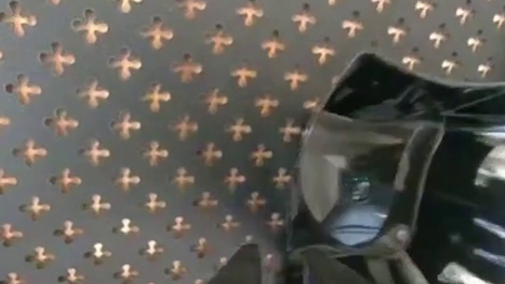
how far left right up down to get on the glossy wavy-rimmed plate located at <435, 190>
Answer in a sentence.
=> I'd say 5.1 cm right and 1.0 cm up.
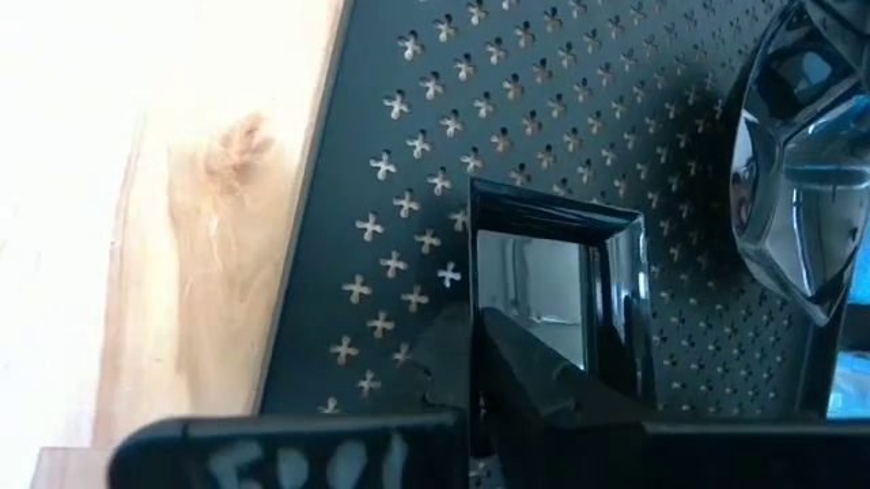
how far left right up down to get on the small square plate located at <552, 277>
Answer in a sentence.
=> I'd say 2.4 cm right and 0.2 cm up.
